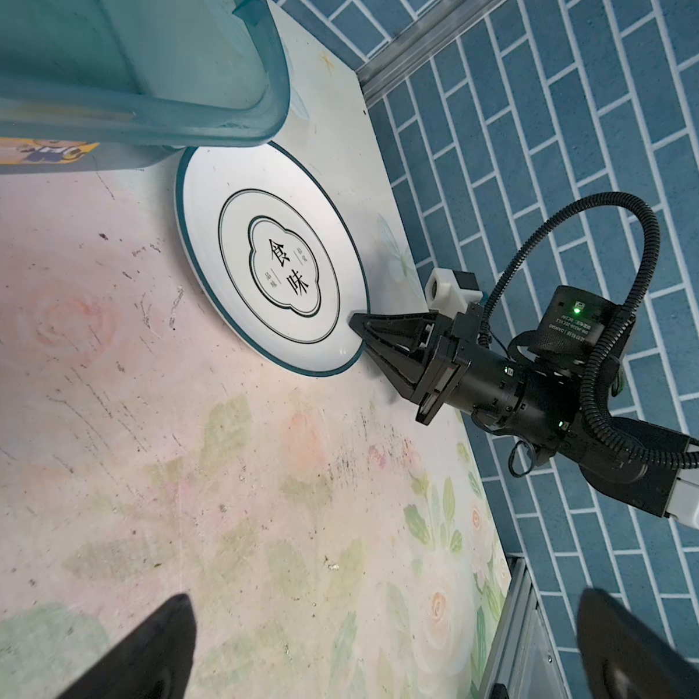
How far does the arm still need to advance before the fingertips are even with the teal plastic bin at <125, 71>, in centimetres? Say it as you would aloud.
Twenty-two centimetres.
How far do the fingertips need to slide left or right to match up with the teal plastic bin at <125, 71>, in centimetres? Say it as you would aloud.
Left sixteen centimetres.
In the camera on the hand, the teal plastic bin at <125, 71> is how much up or down from the gripper center line, in centimetres? Say it as you would aloud.
Up thirteen centimetres.
